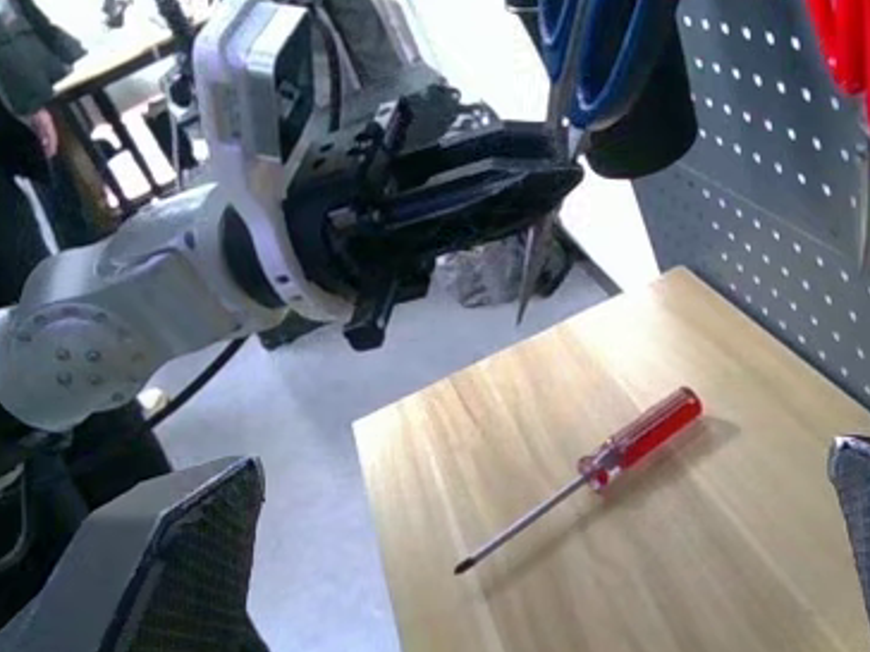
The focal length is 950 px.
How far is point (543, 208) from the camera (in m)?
0.349
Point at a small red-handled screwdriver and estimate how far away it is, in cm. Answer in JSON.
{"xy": [586, 474], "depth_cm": 55.4}
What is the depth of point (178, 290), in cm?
36.6
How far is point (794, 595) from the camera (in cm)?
43.9
